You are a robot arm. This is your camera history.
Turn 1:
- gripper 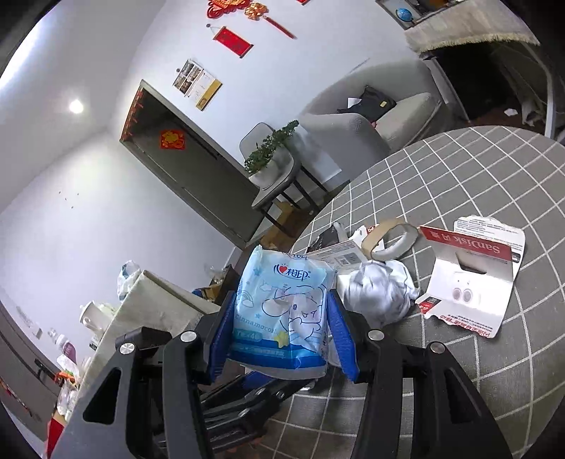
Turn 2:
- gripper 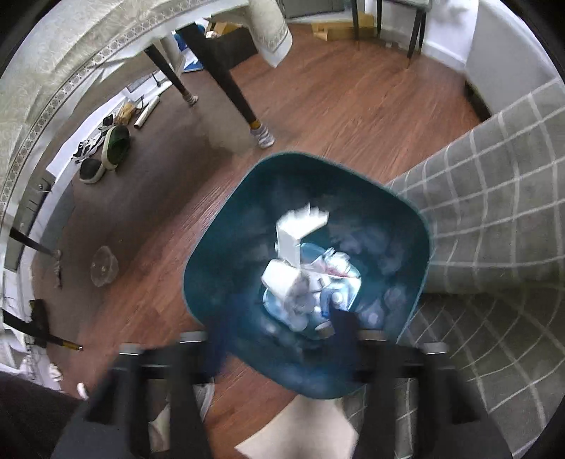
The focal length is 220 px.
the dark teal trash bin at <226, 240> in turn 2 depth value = 27 cm
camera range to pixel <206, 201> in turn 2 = 59 cm
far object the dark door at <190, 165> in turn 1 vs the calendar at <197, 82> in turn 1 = The dark door
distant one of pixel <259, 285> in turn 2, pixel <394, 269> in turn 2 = Pixel <259, 285> in turn 2
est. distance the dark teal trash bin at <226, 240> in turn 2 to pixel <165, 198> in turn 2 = 49 cm
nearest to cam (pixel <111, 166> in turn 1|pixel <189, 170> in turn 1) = Pixel <111, 166> in turn 1
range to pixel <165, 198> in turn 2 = 62 cm
